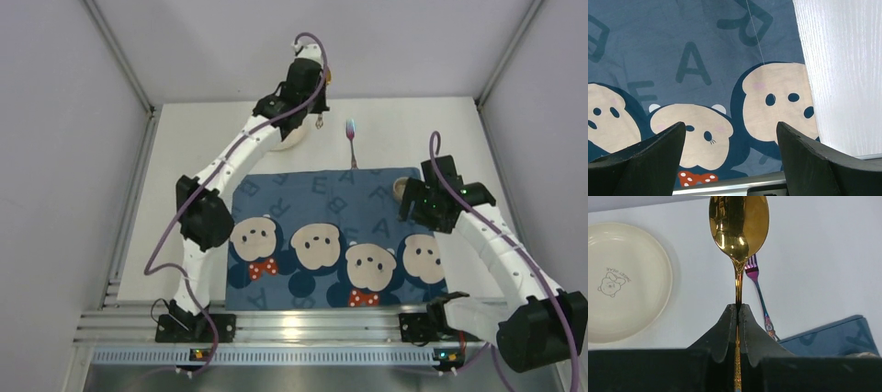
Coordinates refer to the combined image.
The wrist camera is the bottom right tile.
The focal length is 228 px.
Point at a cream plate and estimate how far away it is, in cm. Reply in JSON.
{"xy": [606, 281], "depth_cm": 37.9}
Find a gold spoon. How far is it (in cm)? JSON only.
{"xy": [738, 211], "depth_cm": 12.4}
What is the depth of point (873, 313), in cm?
45.7
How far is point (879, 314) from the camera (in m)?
0.460
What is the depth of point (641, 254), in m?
0.400
